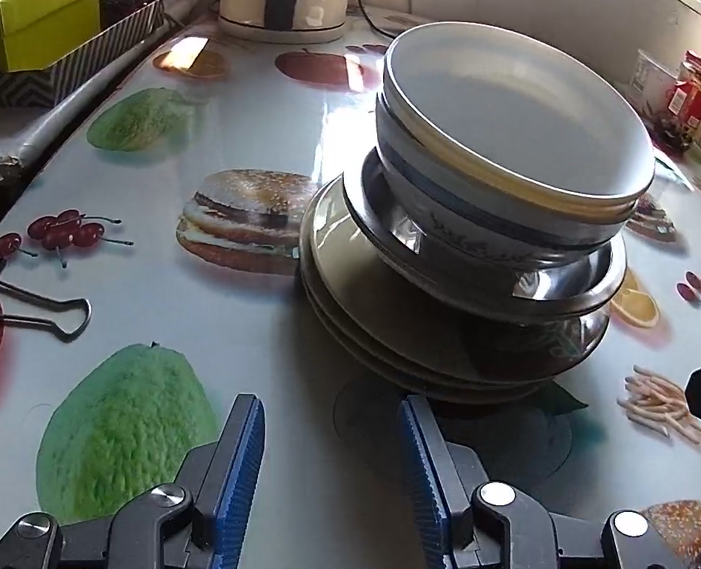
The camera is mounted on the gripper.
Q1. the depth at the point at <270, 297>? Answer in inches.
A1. 8.1 inches.

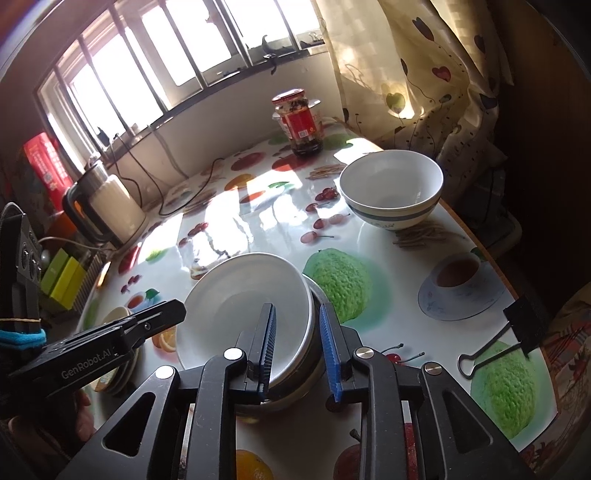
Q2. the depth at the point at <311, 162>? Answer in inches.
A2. 16.0 inches.

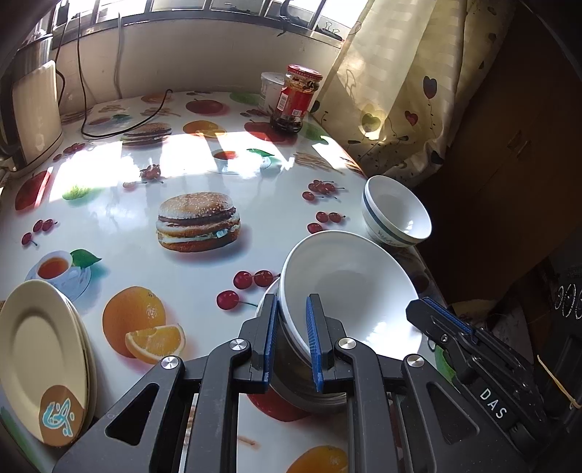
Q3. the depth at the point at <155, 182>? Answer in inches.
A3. 9.3 inches.

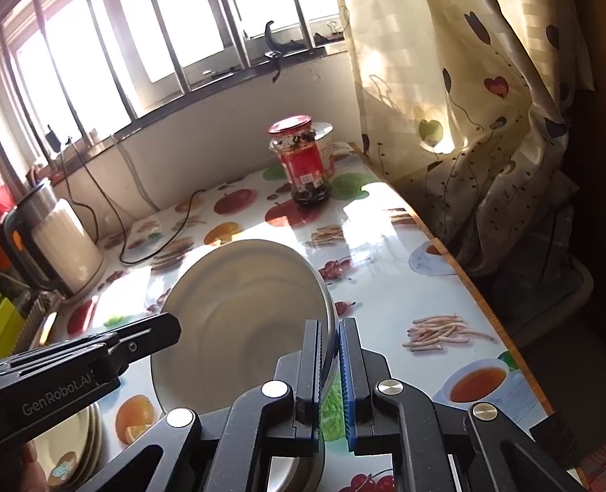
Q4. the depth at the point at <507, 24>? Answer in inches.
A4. 10.0 inches.

